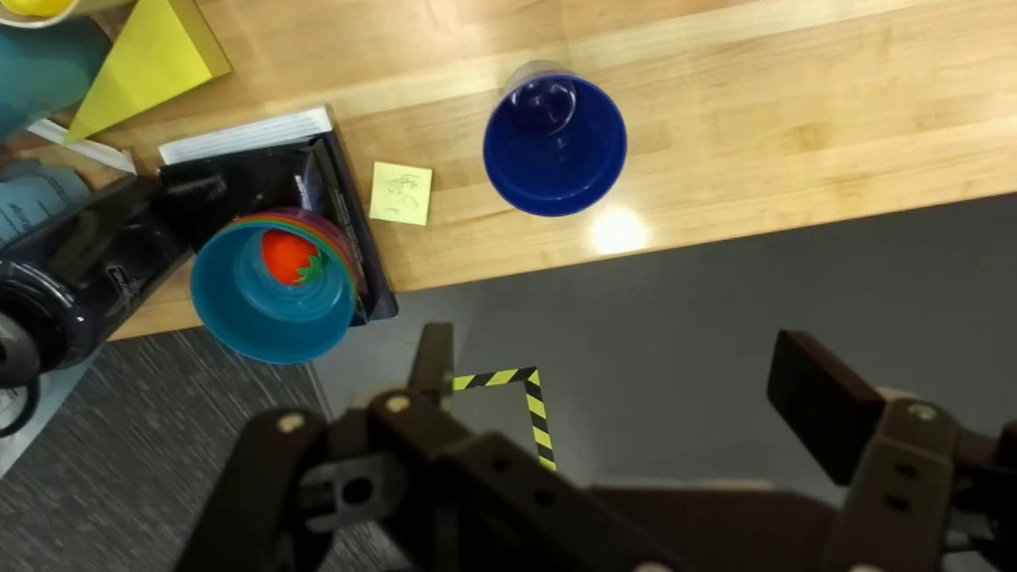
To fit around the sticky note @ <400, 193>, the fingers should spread 2.1 inches.
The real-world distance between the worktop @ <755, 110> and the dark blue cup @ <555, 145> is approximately 7.0 inches.
